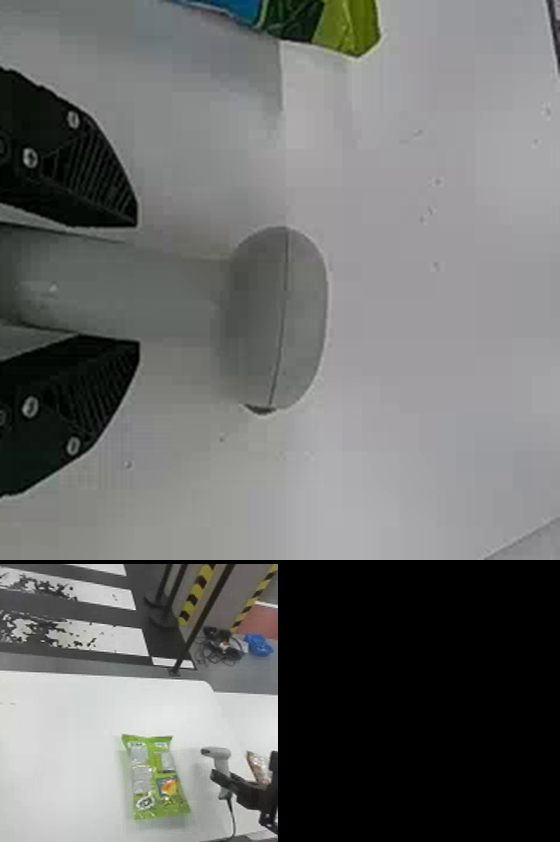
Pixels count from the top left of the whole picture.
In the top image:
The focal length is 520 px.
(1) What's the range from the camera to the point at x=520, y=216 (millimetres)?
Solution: About 390 millimetres.
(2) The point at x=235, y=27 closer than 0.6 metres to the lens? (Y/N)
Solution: Y.
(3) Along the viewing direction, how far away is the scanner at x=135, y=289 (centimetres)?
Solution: Estimated at 16.5 centimetres.
